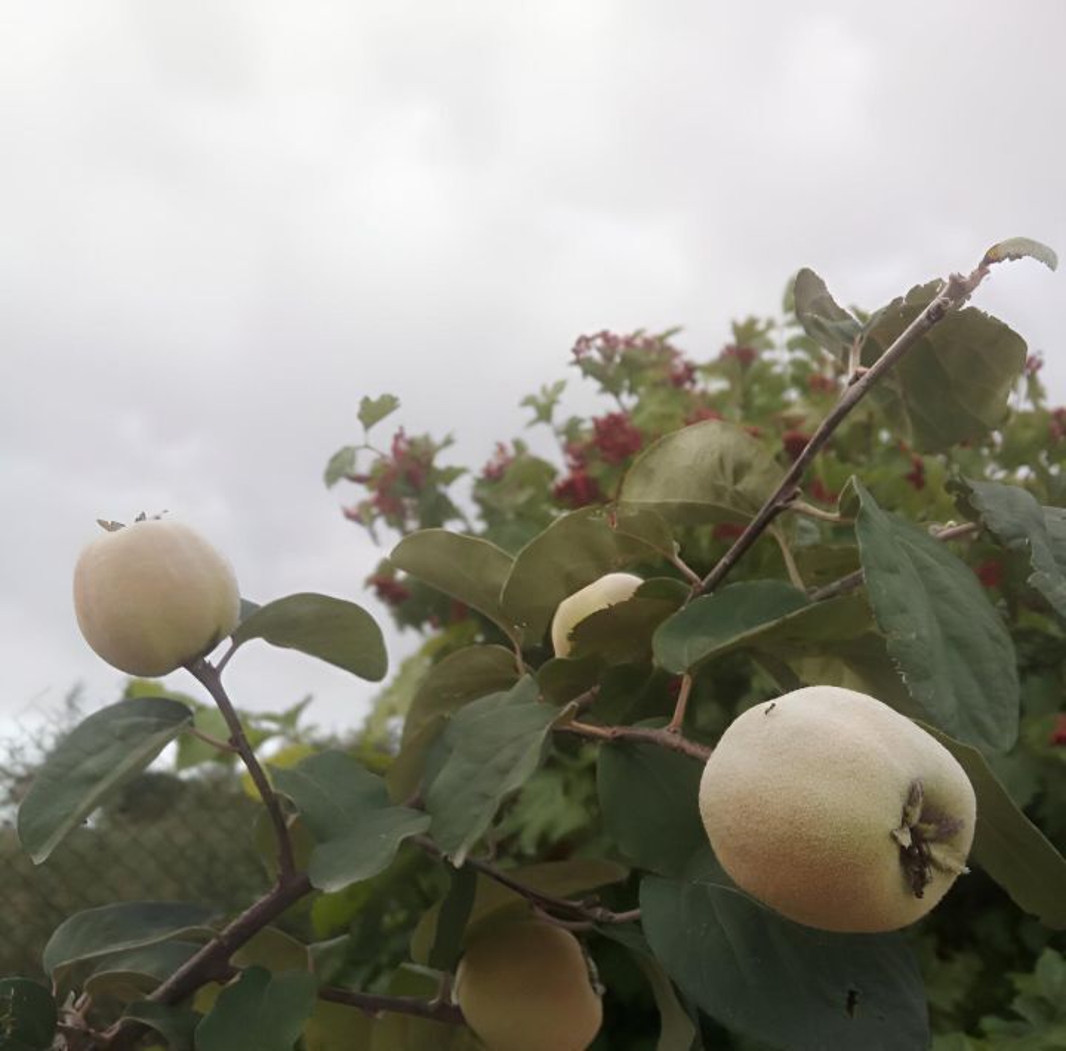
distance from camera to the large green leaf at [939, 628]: 54.6 cm
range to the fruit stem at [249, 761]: 59.3 cm
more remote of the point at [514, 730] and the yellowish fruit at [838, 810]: the point at [514, 730]
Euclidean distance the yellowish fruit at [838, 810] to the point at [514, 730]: 14.1 cm
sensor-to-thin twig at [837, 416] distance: 57.9 cm
